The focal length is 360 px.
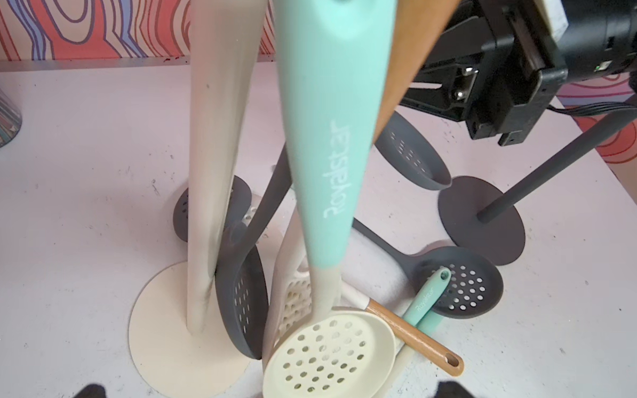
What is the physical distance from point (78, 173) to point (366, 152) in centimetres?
45.1

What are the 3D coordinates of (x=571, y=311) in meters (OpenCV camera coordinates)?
(0.349, 0.148, 0.556)

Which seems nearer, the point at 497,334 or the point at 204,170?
the point at 204,170

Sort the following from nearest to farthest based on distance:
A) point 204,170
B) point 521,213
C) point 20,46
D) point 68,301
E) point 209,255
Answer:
point 204,170
point 209,255
point 68,301
point 20,46
point 521,213

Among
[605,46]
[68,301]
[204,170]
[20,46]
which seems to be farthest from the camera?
[20,46]

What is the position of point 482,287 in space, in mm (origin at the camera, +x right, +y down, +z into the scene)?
(195, 102, 468)

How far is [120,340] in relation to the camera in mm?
350

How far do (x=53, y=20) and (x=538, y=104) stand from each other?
578 millimetres

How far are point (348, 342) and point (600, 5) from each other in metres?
0.237

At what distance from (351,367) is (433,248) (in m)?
0.298

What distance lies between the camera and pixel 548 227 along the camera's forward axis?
0.622 metres

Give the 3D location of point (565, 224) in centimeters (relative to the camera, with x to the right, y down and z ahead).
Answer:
(39.0, 4.0, 63.7)

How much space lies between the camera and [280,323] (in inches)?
10.09

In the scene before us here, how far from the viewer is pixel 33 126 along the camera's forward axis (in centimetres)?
42.3

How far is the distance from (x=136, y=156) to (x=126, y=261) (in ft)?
0.459

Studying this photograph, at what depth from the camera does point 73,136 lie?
43.6cm

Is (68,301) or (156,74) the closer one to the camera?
(68,301)

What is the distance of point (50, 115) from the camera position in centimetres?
43.8

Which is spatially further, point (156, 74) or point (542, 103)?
point (156, 74)

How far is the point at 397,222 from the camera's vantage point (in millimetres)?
537

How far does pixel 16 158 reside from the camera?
39.8cm

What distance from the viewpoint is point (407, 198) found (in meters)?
0.565
